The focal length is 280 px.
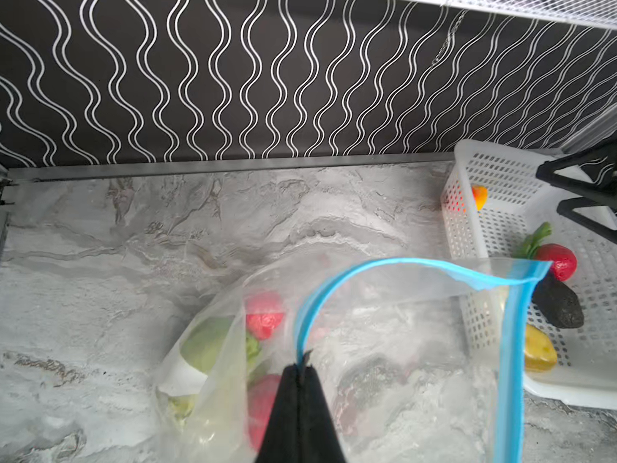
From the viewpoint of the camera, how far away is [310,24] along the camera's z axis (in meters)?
0.348

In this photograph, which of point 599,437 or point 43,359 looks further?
point 599,437

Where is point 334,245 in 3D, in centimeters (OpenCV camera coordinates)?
(4.0, 1.9, 45.2)

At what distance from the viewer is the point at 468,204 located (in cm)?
41.2

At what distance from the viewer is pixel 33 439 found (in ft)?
0.927

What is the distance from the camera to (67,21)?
0.282m

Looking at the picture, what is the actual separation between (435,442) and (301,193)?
0.369m

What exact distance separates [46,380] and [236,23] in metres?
0.428

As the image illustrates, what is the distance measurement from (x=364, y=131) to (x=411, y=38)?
0.161 metres

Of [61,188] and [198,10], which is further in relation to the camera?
[61,188]

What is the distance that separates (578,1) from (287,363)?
1.304 feet

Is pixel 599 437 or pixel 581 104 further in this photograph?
pixel 581 104

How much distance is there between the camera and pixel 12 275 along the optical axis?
13.17 inches

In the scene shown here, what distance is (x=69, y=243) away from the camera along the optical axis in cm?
36.3

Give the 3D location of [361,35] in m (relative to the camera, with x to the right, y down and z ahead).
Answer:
(0.072, -0.248, 0.376)

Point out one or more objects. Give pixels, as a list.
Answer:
- blue zipper (342, 274)

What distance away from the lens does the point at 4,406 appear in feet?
0.942

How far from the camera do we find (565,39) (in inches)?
18.28
